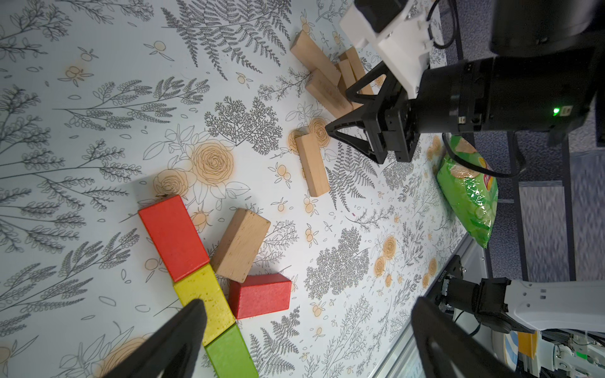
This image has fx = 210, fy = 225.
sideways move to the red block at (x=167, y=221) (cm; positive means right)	-10.7
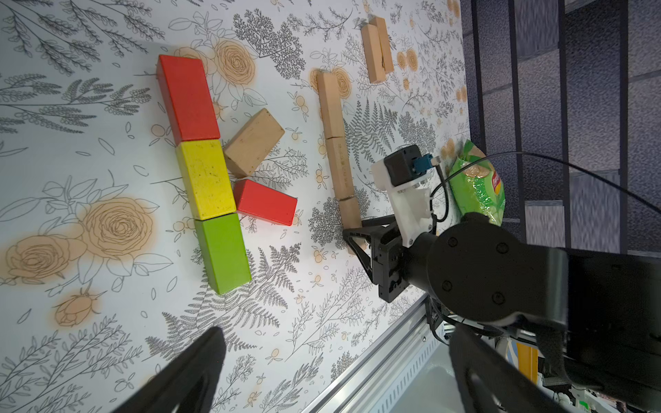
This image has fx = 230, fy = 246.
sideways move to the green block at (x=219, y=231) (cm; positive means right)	-9.6
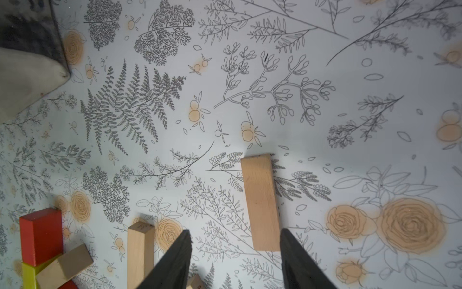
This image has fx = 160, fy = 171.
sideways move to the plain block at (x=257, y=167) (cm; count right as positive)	2.0
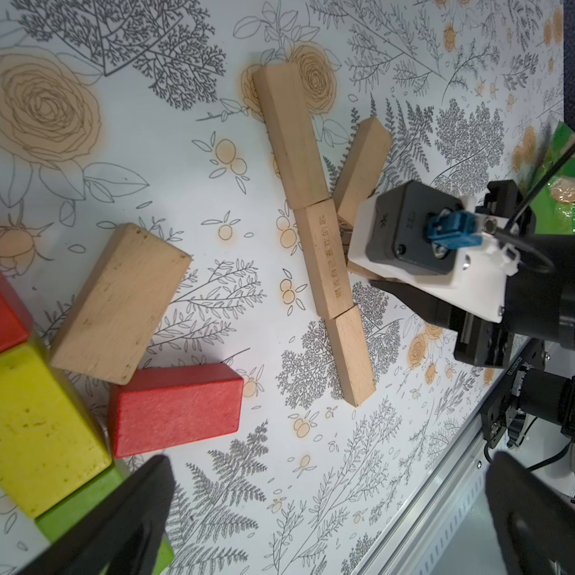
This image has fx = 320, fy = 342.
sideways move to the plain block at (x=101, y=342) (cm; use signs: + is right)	-9.0
